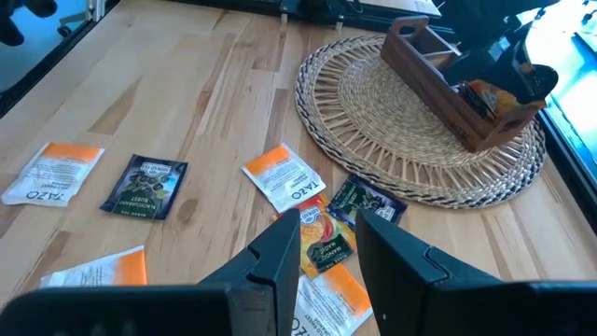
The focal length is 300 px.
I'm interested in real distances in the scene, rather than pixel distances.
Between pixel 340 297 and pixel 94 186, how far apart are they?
27.9 cm

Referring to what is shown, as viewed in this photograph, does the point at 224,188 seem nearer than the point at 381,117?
Yes

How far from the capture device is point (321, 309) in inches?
10.61

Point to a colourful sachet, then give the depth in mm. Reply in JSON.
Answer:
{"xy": [326, 230], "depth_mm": 316}

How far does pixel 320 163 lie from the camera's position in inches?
14.68

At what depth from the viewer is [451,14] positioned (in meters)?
0.36

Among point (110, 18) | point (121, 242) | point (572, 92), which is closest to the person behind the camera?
point (121, 242)

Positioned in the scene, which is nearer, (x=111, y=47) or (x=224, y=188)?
(x=224, y=188)

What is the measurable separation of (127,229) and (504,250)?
1.299 ft

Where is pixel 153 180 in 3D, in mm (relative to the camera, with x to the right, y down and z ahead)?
(-164, 11, 328)

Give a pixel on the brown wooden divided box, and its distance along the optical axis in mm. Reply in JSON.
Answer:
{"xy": [459, 86], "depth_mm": 405}

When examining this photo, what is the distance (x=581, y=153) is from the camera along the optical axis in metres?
0.42

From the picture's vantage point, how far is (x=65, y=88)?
15.77 inches

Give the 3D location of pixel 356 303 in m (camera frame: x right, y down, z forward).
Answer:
(0.048, 0.122, 0.276)

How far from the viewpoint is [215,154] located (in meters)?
0.36

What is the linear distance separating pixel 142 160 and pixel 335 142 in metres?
0.23

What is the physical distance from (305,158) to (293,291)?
296mm

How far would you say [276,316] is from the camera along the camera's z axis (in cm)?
6.0

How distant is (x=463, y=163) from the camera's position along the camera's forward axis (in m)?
0.40
